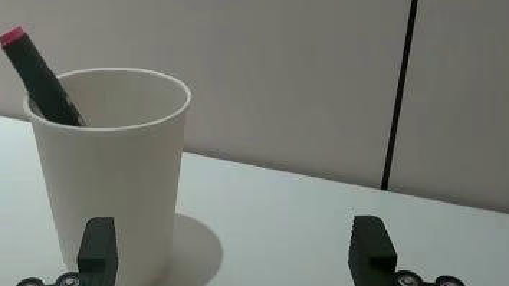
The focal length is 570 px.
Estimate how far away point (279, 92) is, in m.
0.447
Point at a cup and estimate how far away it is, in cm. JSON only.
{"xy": [114, 167], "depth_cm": 27.6}
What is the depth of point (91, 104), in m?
0.340
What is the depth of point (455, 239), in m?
0.385
